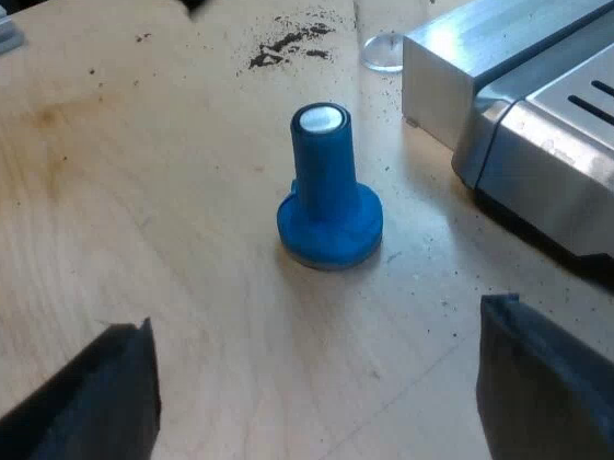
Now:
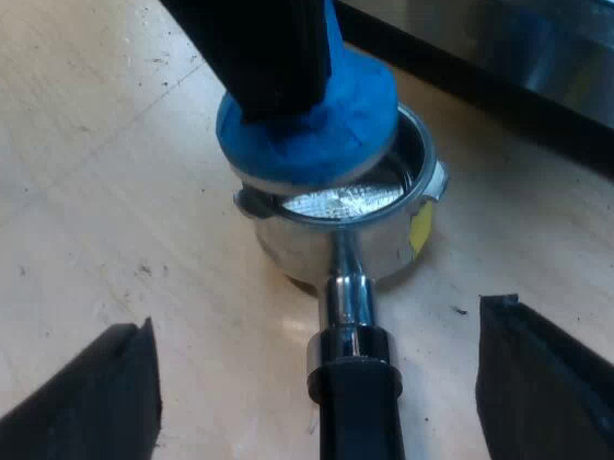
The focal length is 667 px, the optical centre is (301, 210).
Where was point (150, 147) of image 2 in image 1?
[442, 412]
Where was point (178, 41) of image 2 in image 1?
[466, 284]
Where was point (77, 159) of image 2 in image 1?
[369, 412]
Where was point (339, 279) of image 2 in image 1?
out of view
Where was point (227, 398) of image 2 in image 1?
out of view
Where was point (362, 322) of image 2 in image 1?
out of view
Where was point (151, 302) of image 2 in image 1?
out of view
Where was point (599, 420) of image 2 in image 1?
on the gripper
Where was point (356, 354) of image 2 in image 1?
out of view
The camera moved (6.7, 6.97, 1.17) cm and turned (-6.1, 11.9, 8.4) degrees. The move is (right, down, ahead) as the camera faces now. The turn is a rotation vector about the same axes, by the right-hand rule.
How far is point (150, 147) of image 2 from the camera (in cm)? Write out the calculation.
In image 1: (442, 412)
Lens distortion: small
Without the rotation = (442, 412) rotated by (6.1, -11.9, -8.4) degrees = (321, 321)
Parallax in y = 321 - 147 = 174 px
Pixels from centre = 321 - 210 = 111 px
Depth = (focal length * move down - pixels from centre * move ahead) / parallax = (667 * 6.97 - 111 * 1.17) / 174 = (4648.99 - 129.87) / 174 = 4519.12 / 174 = 26.0 cm
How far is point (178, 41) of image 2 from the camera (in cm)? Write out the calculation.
In image 1: (466, 284)
Lens distortion: small
Without the rotation = (466, 284) rotated by (6.1, -11.9, -8.4) degrees = (328, 198)
Parallax in y = 198 - 41 = 157 px
Pixels from centre = 198 - 210 = -12 px
Depth = (focal length * move down - pixels from centre * move ahead) / parallax = (667 * 6.97 - (-12) * 1.17) / 157 = (4648.99 - (-14.04)) / 157 = 4663.03 / 157 = 29.7 cm
